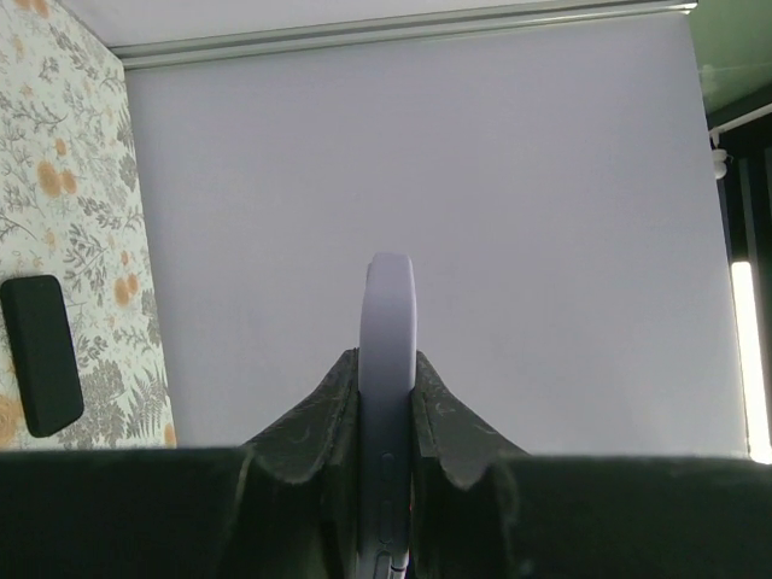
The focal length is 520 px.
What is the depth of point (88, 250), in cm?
62.1
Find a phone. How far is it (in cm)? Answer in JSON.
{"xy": [31, 294], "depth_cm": 48.5}
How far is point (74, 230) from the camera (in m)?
0.59
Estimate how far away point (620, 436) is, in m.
0.87
